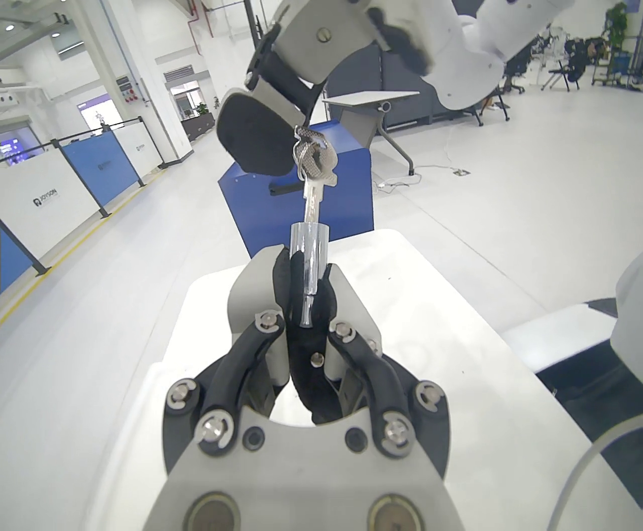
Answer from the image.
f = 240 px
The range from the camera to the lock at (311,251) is 4.4 inches.
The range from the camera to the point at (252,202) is 26.3 inches.
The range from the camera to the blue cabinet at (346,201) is 26.4 inches.
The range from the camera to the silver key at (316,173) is 4.8 inches.
